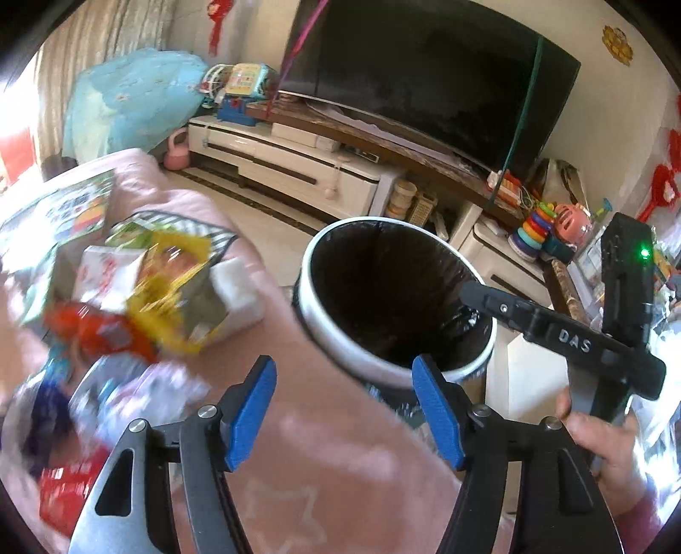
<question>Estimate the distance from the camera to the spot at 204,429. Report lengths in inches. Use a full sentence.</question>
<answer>From the lens, the spot at 204,429 is about 2.4 in away.</answer>
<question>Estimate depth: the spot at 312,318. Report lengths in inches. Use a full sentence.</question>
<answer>Along the camera's viewing axis, the spot at 312,318 is 7.7 in out.</answer>
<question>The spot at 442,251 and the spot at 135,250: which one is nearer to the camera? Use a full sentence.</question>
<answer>Out of the spot at 442,251 and the spot at 135,250, closest to the camera is the spot at 135,250.</answer>
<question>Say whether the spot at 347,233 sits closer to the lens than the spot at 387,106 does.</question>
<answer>Yes.</answer>
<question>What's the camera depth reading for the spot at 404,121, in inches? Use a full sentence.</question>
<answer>The z-distance from the camera to the spot at 404,121 is 35.5 in.</answer>
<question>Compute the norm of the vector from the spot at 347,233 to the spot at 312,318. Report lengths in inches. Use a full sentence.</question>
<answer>The segment joining the spot at 347,233 and the spot at 312,318 has a length of 4.6 in.</answer>
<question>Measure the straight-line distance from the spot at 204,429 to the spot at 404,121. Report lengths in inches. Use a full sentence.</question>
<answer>Taking depth into account, the spot at 204,429 and the spot at 404,121 are 45.4 in apart.</answer>
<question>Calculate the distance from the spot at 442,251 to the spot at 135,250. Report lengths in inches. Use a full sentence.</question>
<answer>The vector from the spot at 442,251 to the spot at 135,250 has a length of 11.8 in.</answer>
